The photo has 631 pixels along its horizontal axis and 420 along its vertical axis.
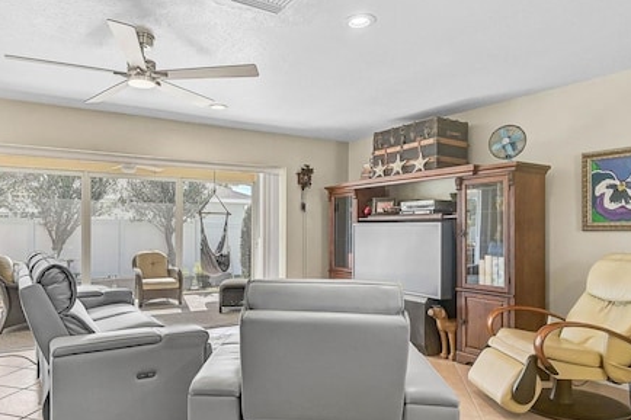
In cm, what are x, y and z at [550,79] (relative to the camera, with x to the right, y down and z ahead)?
(176, -99, 375)

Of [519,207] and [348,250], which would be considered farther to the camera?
[348,250]

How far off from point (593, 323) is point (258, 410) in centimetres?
264

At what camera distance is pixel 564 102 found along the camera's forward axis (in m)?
3.93

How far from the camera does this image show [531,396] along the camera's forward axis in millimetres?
2858

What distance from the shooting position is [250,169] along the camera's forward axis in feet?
17.5

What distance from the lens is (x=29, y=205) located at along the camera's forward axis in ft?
16.3

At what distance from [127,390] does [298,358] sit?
3.91 feet

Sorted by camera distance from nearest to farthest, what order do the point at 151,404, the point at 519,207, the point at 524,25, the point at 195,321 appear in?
1. the point at 151,404
2. the point at 524,25
3. the point at 519,207
4. the point at 195,321

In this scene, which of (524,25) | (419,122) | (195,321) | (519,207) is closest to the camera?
(524,25)

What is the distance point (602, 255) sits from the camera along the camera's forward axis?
369 centimetres

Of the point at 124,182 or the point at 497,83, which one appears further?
the point at 124,182

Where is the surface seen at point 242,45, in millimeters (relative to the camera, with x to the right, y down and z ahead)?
(-476, -1036, 2906)

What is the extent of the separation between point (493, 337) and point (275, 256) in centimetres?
289

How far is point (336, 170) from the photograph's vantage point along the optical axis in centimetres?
608

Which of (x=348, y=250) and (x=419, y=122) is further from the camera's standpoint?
(x=348, y=250)

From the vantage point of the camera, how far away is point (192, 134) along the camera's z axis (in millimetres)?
4915

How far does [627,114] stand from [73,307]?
396 centimetres

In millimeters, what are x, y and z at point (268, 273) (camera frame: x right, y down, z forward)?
(-592, 785, 5490)

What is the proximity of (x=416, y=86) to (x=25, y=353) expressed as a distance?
4224 millimetres

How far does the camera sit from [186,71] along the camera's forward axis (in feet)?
8.26

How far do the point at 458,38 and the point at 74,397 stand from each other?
2.92m

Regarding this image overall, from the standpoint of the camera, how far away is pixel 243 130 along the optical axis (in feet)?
17.4
